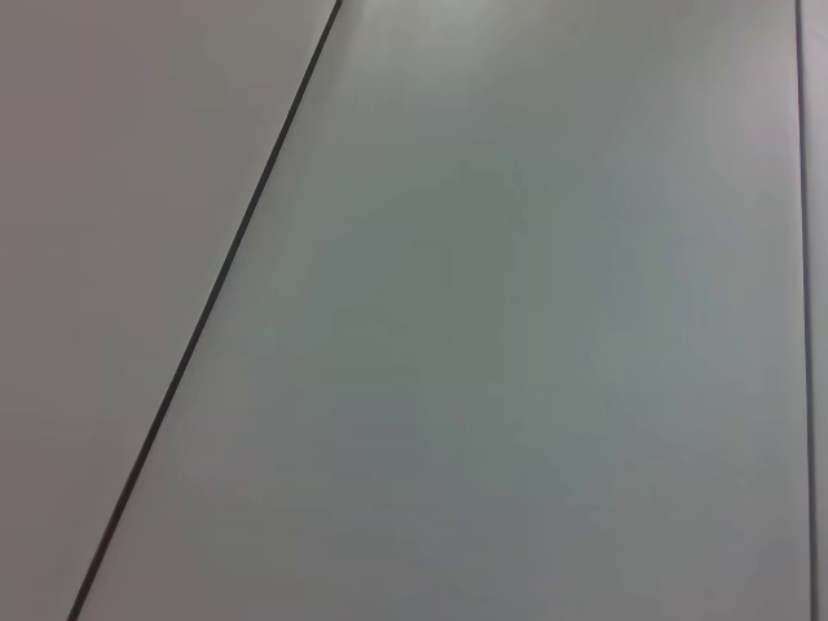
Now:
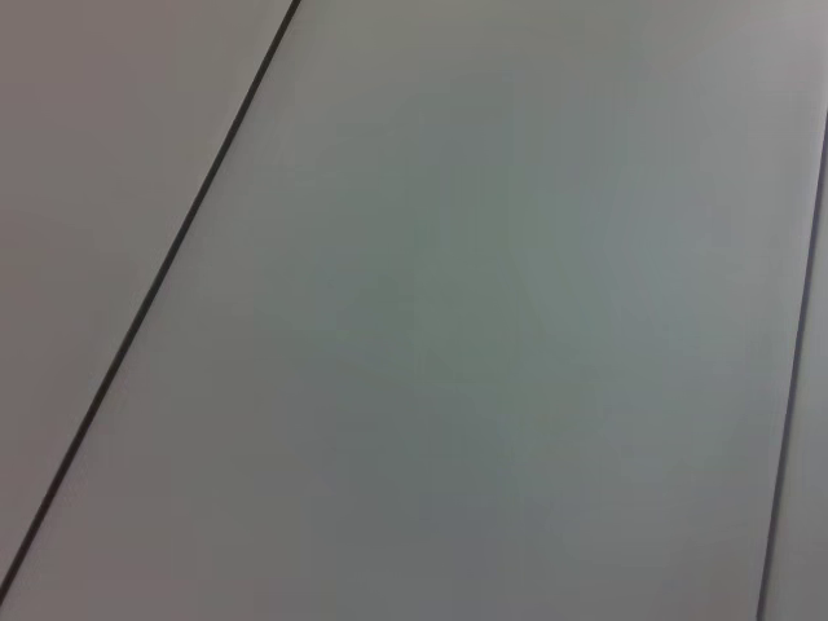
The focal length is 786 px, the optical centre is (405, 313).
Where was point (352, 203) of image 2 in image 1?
[342, 358]
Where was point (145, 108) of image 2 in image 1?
[125, 282]
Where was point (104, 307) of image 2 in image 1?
[87, 495]
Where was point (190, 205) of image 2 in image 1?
[175, 376]
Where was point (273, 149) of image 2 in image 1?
[258, 310]
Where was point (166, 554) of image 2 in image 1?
out of view
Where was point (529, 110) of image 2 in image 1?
[512, 248]
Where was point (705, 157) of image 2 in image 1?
[693, 279]
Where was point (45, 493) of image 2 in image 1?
out of view
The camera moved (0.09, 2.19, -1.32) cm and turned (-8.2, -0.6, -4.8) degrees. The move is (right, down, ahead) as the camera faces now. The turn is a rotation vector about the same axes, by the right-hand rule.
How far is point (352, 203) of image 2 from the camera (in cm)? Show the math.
Match in image 1: (342, 358)
Lens distortion: small
With the camera's turn undone = (342, 358) rotated by (8.2, 0.6, 4.8) degrees = (351, 240)
Shift in y = 240 − 203 = 37 px
Pixels from centre = 240 − 313 = -73 px
Depth = (focal length × move down − pixels from centre × move ahead) ÷ shift = (786 × 2.19 − (-73) × (-1.32)) ÷ 37 = (1721.34 − 96.36) ÷ 37 = 1624.98 ÷ 37 = 43.9 cm
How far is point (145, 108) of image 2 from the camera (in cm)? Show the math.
Match in image 1: (125, 282)
Lens distortion: small
With the camera's turn undone = (125, 282) rotated by (8.2, 0.6, 4.8) degrees = (138, 145)
Shift in y = 145 − 108 = 37 px
Pixels from centre = 145 − 313 = -168 px
Depth = (focal length × move down − pixels from centre × move ahead) ÷ shift = (786 × 2.19 − (-168) × (-1.32)) ÷ 37 = (1721.34 − 221.76) ÷ 37 = 1499.58 ÷ 37 = 40.5 cm
